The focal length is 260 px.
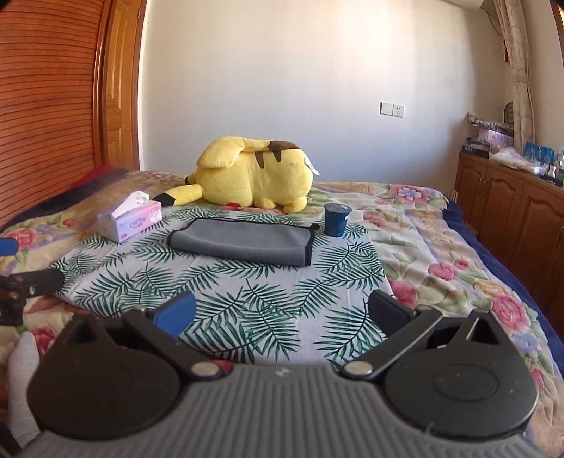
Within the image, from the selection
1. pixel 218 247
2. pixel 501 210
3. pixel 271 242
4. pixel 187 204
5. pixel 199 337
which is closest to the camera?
pixel 199 337

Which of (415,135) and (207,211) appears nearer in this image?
(207,211)

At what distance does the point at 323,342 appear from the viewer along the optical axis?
12.05 inches

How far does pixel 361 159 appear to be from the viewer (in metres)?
1.68

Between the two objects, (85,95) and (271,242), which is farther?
(85,95)

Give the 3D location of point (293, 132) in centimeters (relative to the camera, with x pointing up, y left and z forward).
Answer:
(65.9, -6.8, 167.4)

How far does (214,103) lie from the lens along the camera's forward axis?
1.64 m

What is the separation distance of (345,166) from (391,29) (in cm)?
107.5

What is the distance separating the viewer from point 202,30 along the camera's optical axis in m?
1.41

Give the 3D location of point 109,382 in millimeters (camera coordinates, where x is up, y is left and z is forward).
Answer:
(-36, 41, 43)

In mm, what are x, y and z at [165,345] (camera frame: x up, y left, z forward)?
(-33, 34, 64)

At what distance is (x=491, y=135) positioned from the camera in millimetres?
1183

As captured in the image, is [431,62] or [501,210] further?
[431,62]

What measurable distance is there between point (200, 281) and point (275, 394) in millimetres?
390

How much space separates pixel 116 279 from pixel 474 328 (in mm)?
479

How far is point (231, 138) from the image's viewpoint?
2.565 ft

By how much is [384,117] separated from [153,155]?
1753mm

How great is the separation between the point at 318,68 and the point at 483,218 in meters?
1.41

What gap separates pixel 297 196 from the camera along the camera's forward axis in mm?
790

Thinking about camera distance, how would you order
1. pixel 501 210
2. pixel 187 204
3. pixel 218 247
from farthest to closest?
pixel 501 210 > pixel 187 204 > pixel 218 247

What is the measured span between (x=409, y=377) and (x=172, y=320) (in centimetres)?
9.0

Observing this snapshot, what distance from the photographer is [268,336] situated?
308 millimetres

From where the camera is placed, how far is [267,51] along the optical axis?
4.761 feet
